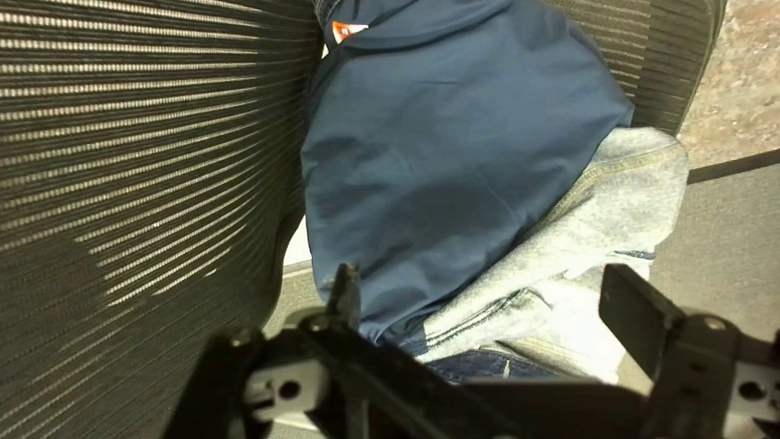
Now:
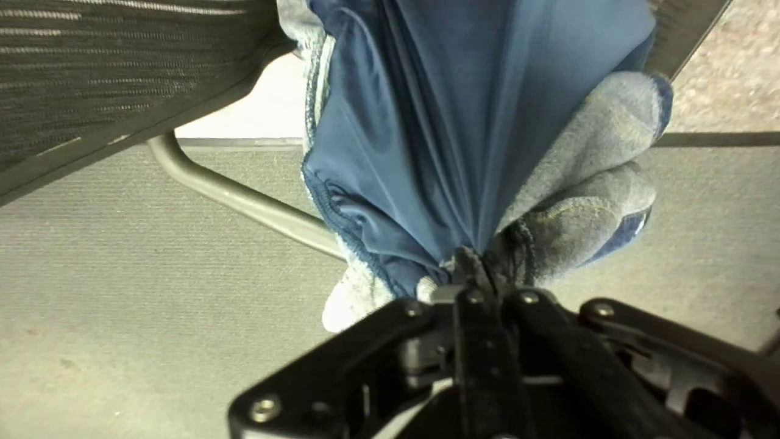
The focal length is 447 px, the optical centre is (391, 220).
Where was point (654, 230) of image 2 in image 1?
[680, 266]
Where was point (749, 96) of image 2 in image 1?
[733, 126]
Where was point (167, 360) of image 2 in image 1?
out of view
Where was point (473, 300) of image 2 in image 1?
on the gripper
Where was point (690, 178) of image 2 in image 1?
[700, 211]
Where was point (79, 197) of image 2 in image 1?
hidden
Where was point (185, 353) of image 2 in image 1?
out of view
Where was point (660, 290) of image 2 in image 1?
hidden
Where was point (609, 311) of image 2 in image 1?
on the gripper
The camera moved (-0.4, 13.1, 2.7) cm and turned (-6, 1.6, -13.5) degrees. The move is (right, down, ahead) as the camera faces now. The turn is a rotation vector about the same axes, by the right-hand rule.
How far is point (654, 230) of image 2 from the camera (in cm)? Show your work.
Same point in image 1: (680, 266)
Lens distortion: small
Corrected for the turn = (680, 266) rotated by (6, -1.6, 13.5) degrees = (647, 282)
Shift in y = 282 - 230 = 52 px
Pixels from centre = 282 - 220 = 62 px
Depth = (focal length * move down - pixels from centre * move ahead) / shift = (447 * 13.1 - 62 * 2.7) / 52 = (5855.7 - 167.4) / 52 = 5688.3 / 52 = 109.4 cm
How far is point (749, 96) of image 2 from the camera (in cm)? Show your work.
Same point in image 1: (733, 126)
Lens distortion: small
Corrected for the turn = (733, 126) rotated by (6, -1.6, 13.5) degrees = (737, 161)
Shift in y = 161 - 96 = 65 px
Pixels from centre = 161 - 220 = -59 px
Depth = (focal length * move down - pixels from centre * move ahead) / shift = (447 * 13.1 - (-59) * 2.7) / 65 = (5855.7 - (-159.3)) / 65 = 6015 / 65 = 92.5 cm
